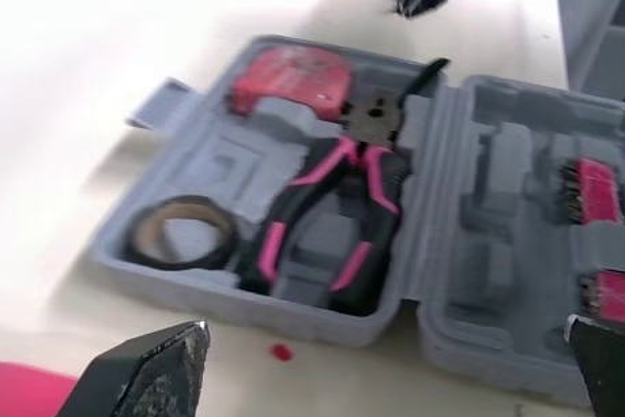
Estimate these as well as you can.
the black tape roll at (185, 207) width, estimated: 0.043m
the black tape roll at (185, 207) vs the pliers at (361, 153) nearer: the black tape roll
